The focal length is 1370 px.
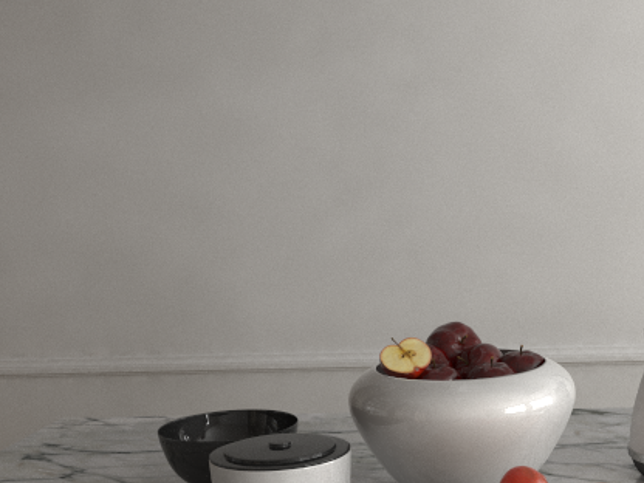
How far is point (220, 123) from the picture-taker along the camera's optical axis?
328 cm

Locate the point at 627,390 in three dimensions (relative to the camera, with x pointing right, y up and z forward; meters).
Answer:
(0.71, -0.35, 3.12)

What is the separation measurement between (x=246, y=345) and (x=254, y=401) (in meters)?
0.14

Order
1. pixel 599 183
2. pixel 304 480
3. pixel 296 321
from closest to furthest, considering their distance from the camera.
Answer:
1. pixel 304 480
2. pixel 599 183
3. pixel 296 321

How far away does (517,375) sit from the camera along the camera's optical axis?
1.56m

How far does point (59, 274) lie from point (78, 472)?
5.13ft

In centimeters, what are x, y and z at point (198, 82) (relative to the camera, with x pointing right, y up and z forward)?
(-28, 37, 328)

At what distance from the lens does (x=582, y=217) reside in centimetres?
310

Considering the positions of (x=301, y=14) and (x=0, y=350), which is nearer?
(x=301, y=14)

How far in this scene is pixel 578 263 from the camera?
3117mm

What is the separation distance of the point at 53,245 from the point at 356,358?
2.57 feet

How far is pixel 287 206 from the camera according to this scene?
128 inches

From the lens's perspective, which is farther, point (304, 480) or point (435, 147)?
point (435, 147)

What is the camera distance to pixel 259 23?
3231 millimetres

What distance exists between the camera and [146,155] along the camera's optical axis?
10.9 feet

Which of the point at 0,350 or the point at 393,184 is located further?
the point at 0,350

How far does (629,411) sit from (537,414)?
531 millimetres

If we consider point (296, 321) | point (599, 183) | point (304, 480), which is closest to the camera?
point (304, 480)

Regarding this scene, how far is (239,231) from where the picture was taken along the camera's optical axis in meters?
3.29

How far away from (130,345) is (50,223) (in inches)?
13.8

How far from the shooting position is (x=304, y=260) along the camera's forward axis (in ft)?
10.7

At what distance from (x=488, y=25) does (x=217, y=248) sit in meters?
0.83

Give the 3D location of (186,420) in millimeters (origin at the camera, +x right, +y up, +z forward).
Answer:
(-173, -232, 1815)
